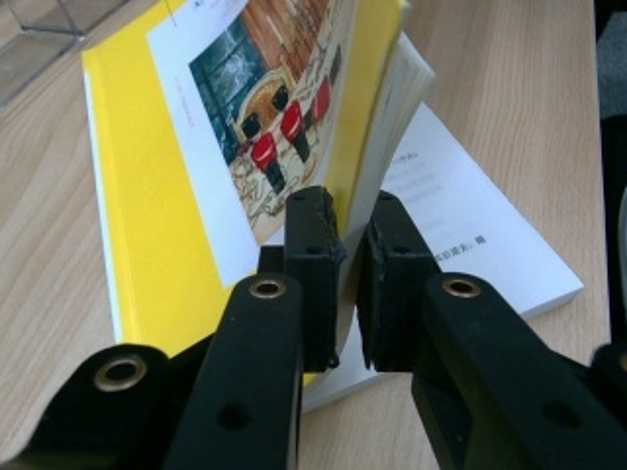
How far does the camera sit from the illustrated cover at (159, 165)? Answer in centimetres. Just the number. 20
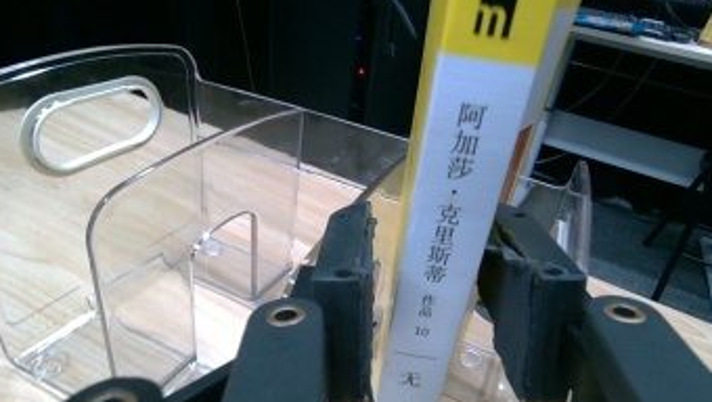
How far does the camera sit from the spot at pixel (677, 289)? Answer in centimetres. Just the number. 145
